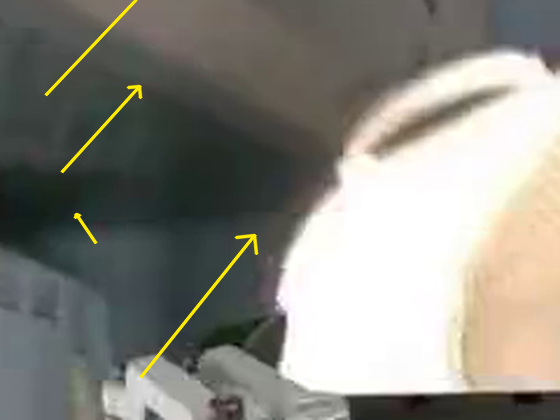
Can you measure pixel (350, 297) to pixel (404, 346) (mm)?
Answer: distance from pixel (350, 297) to pixel (404, 346) is roughly 82 mm
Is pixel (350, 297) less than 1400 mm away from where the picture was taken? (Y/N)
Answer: Y.
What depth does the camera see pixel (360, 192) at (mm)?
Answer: From where the picture was taken, pixel (360, 192) is about 567 mm away.
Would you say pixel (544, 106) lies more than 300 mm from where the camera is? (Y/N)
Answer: Y.
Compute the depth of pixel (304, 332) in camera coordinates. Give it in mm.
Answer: The depth at pixel (304, 332) is 588 mm.
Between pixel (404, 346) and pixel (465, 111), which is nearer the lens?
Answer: Looking at pixel (465, 111) and pixel (404, 346), what sits nearer the lens is pixel (465, 111).
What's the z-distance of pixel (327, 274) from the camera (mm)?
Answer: Pixel (327, 274) is at a depth of 593 mm.
